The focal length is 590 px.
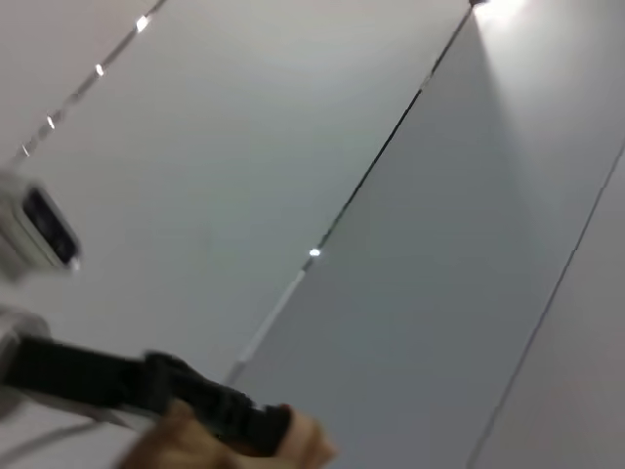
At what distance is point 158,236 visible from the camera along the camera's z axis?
2.700 ft

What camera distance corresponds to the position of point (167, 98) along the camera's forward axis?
0.810m

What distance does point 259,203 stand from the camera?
0.890 meters

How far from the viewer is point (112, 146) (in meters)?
0.784

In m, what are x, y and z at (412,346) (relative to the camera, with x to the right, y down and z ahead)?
(0.111, 0.131, 0.702)

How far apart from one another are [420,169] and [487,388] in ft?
1.237

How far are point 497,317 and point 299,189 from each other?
38.4 cm

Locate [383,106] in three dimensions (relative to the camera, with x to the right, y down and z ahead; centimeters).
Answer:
(10.6, -21.2, 97.4)

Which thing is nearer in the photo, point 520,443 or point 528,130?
point 520,443

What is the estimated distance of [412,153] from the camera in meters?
0.919

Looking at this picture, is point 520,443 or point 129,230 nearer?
point 520,443

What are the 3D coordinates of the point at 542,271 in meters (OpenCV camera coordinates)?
(0.245, 0.039, 0.652)

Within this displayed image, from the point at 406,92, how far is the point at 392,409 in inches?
21.68

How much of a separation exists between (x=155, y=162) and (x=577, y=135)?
0.547 m

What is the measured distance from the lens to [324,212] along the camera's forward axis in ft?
3.084

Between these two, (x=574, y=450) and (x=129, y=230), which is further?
(x=129, y=230)

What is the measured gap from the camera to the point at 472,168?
0.817m

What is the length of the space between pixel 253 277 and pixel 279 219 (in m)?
0.098

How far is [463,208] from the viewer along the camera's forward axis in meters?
0.784

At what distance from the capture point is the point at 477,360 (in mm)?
637

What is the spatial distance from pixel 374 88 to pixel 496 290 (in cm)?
43.2
